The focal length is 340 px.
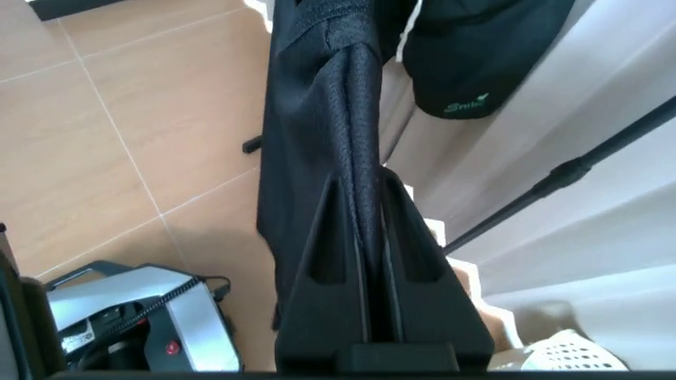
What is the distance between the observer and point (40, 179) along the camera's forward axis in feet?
3.783

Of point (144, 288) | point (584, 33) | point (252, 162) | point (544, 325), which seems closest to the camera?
point (584, 33)

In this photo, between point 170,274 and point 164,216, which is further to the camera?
point 164,216

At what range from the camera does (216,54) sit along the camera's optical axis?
4.977ft

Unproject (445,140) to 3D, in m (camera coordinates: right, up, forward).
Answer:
(0.339, 0.149, 1.025)

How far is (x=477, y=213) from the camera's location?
1.034 metres

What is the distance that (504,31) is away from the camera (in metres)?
0.569

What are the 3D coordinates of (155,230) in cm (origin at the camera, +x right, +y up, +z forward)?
(-60.5, -13.9, 115.0)

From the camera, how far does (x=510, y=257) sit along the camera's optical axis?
103.6 cm

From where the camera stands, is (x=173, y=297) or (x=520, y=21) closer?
(x=520, y=21)

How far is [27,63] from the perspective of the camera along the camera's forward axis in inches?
52.18

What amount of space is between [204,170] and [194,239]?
0.880 feet

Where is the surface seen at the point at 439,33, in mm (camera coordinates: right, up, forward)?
(189, 278, 595)

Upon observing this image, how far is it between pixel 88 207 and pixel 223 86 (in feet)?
2.282

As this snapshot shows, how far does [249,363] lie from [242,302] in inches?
7.26

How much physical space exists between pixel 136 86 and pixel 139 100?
0.258 ft

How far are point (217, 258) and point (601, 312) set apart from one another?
1111 mm

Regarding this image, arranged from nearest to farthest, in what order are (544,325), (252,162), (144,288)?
(144,288) → (544,325) → (252,162)

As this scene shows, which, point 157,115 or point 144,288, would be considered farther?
point 157,115

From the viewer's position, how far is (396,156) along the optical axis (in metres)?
1.190

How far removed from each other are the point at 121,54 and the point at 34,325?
1414mm

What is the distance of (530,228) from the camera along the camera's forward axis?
0.905 m

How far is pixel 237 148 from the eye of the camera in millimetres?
1337
